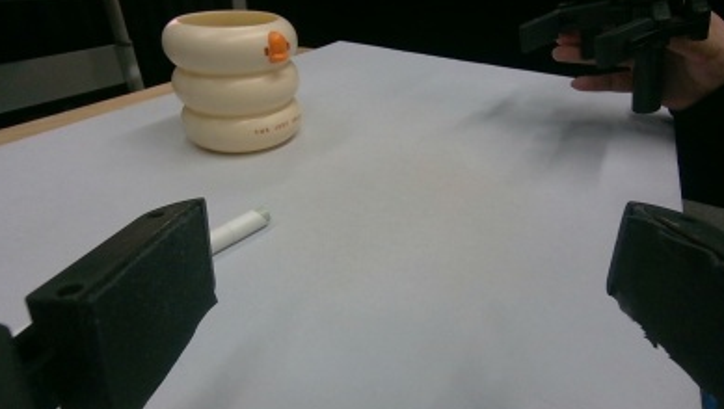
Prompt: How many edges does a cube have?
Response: A cube has 12 edges.

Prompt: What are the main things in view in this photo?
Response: A cream ringed container, a white stick-like object, black gripper jaws, a white tabletop, and a hand with a black device are in view.

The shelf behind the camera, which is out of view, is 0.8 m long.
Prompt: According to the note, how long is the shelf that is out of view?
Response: The shelf is 0.8 m long.

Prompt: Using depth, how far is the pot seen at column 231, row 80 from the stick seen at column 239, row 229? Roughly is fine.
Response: 129 mm.

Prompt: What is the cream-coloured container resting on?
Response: The cream-coloured container is resting on the white tabletop.

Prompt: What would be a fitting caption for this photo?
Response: A gripper's view of a cream duck-faced container and a white stick on a white table.

